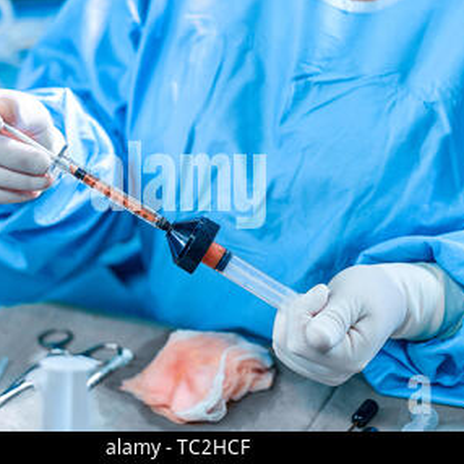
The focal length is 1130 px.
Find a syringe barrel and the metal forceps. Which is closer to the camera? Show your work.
Syringe barrel: at (255, 281), depth ~ 82.5 cm
Metal forceps: at (55, 349), depth ~ 93.0 cm
Depths: 82.5 < 93.0
Closer: syringe barrel
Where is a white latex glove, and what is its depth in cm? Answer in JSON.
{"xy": [364, 317], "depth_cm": 81.1}
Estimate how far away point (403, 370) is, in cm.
87.2
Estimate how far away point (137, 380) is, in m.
0.88
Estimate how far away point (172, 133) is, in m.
0.92
